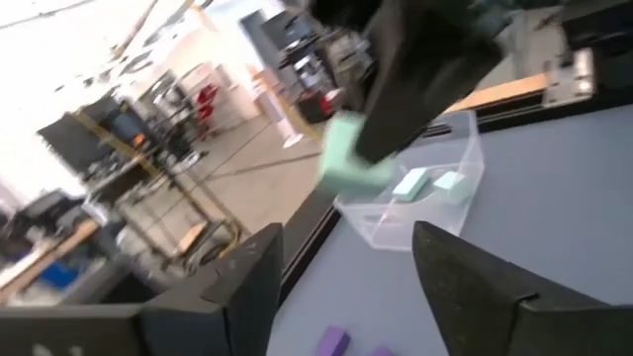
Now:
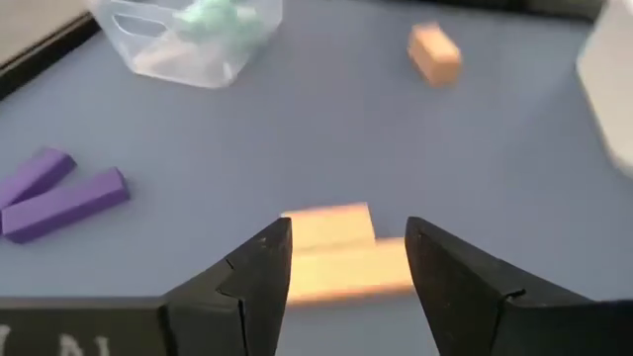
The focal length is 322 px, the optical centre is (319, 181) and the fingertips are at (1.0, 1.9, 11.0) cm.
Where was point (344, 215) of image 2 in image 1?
out of view
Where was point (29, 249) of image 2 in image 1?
out of view
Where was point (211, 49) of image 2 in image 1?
[431, 215]
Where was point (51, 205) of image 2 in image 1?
out of view
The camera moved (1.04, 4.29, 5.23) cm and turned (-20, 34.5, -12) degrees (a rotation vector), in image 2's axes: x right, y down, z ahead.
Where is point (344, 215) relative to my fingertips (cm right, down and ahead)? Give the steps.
Same point in image 1: out of view, so can't triangulate
Estimated depth ~ 22.2 cm
Right of the camera = (x - centre x) * depth / focal length = (344 - 319) * 22.2 / 322 = 1.7 cm
Down from the camera = (y - centre y) * depth / focal length = (215 - 181) * 22.2 / 322 = 2.3 cm
From the fingertips = (right, down, depth) - fingertips = (1.7, 2.3, 22.2) - (1.0, 1.9, 11.0) = (0.7, 0.4, 11.2) cm
Would the fingertips close on that exact spot? no
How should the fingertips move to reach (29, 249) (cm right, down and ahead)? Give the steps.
Same point in image 1: out of view, so can't triangulate
Estimated depth ~ 21.7 cm
Right of the camera ~ -19.9 cm
Down from the camera ~ 4.7 cm
From the fingertips = (right, down, depth) - fingertips = (-19.9, 4.7, 21.7) - (1.0, 1.9, 11.0) = (-20.9, 2.8, 10.7) cm
Would the fingertips close on that exact spot? no
